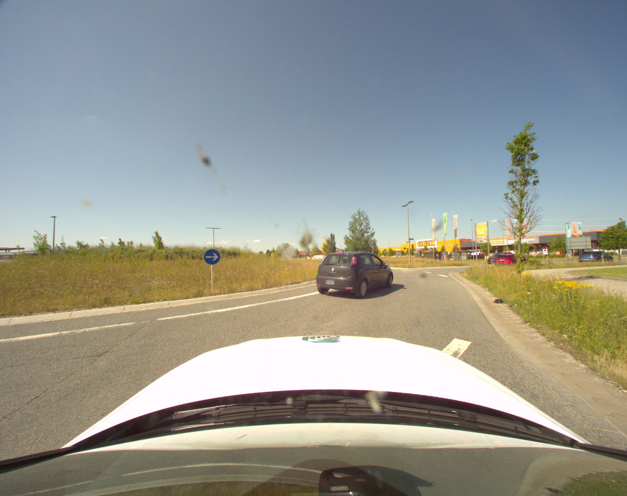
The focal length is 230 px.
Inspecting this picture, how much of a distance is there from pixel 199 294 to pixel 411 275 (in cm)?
1180

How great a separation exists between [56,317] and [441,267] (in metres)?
28.0

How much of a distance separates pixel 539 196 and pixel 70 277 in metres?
18.6

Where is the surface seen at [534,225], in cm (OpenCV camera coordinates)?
(836, -80, 906)

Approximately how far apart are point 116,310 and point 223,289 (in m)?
3.35

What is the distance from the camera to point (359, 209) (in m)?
49.5

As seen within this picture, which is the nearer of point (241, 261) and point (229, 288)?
point (229, 288)

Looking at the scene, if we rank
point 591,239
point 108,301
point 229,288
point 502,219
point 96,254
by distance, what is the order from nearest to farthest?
point 108,301, point 229,288, point 502,219, point 96,254, point 591,239

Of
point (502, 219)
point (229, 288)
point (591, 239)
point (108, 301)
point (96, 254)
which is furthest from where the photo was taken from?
point (591, 239)

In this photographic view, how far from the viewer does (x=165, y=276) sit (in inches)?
393

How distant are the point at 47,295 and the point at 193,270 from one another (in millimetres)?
4486

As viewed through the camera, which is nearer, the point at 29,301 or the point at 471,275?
the point at 29,301

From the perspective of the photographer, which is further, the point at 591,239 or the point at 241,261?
the point at 591,239

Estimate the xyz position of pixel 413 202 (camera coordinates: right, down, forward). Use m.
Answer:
(10.16, -4.69, 25.02)

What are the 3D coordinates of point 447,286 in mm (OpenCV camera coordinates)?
(5316, 1594, 9629)

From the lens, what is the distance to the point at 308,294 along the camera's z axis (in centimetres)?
815

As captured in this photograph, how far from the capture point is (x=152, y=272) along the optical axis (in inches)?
390

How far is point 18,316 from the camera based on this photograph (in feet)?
18.5

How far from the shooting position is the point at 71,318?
557 cm

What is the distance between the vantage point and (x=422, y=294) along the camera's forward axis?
7765 millimetres

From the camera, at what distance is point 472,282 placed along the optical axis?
10902 millimetres

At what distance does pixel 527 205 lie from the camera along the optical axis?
9322mm

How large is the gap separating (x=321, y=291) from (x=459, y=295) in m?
4.44
